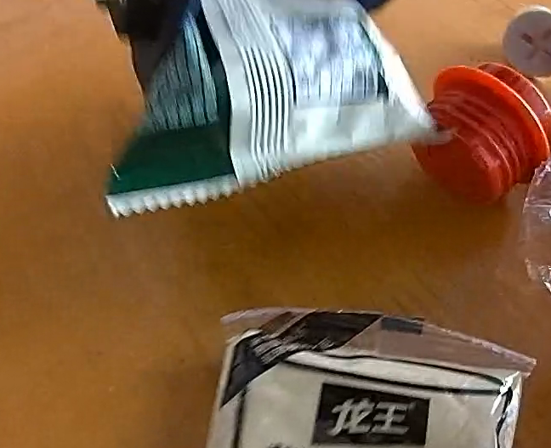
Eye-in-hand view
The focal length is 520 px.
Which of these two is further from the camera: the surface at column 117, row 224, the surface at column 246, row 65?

the surface at column 117, row 224

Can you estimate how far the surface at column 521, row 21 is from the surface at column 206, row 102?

149 mm

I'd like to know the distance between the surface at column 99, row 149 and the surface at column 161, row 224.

44 mm

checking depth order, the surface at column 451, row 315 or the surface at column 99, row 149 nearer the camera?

the surface at column 451, row 315

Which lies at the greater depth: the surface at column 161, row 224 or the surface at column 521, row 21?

the surface at column 521, row 21

